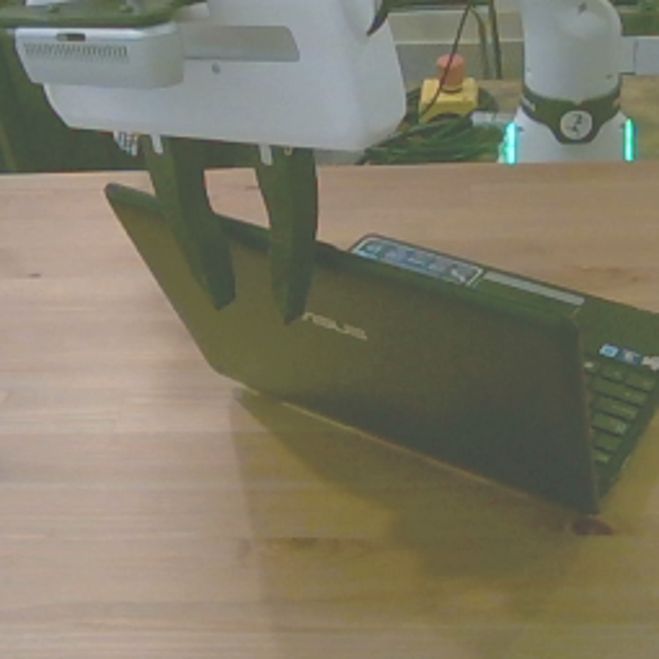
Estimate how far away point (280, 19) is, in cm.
41.1
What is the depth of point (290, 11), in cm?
40.3
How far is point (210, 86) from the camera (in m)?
0.44
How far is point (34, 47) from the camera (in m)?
0.49
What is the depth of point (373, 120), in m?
0.41
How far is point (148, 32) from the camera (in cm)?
45.3
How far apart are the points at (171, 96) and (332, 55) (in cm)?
9.8
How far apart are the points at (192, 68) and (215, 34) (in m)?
0.02
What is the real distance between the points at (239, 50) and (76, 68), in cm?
10.5
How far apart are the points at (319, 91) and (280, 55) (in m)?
0.02
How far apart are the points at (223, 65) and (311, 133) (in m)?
0.05
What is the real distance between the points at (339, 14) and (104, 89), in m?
0.15
